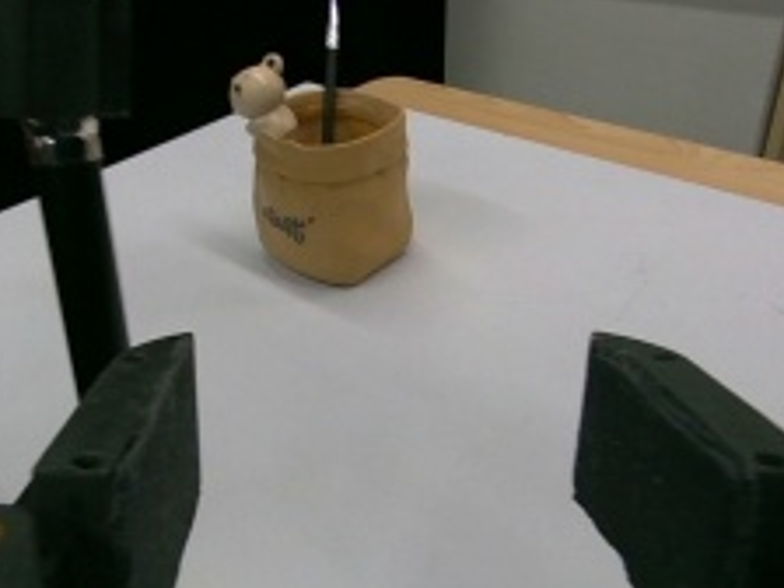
A grasp on the small tan sack-shaped holder at (330, 187) requires a jaw opening of about 7.7 cm.
Measured point to point, the small tan sack-shaped holder at (330, 187) and the thin dark stick at (330, 57) are 8.4 cm apart.
